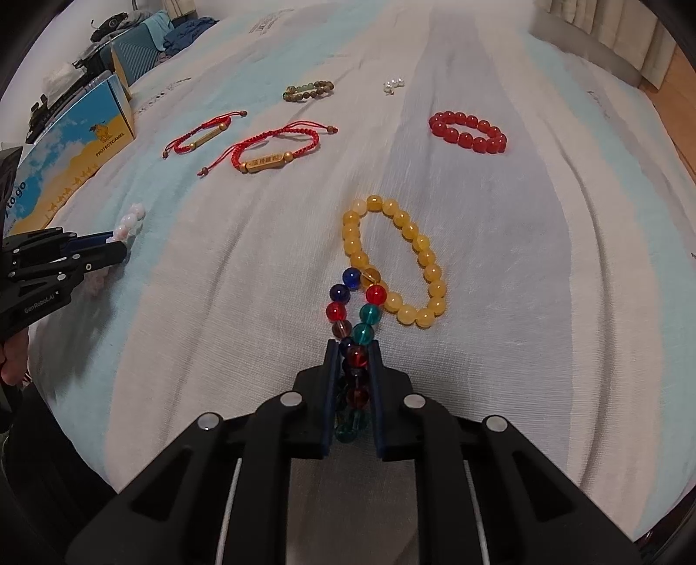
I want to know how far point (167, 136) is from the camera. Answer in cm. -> approximately 23.8 cm
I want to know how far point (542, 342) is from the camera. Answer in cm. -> approximately 12.6 cm
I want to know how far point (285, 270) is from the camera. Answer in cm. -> approximately 14.6 cm
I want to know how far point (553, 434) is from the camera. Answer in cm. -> approximately 10.2 cm
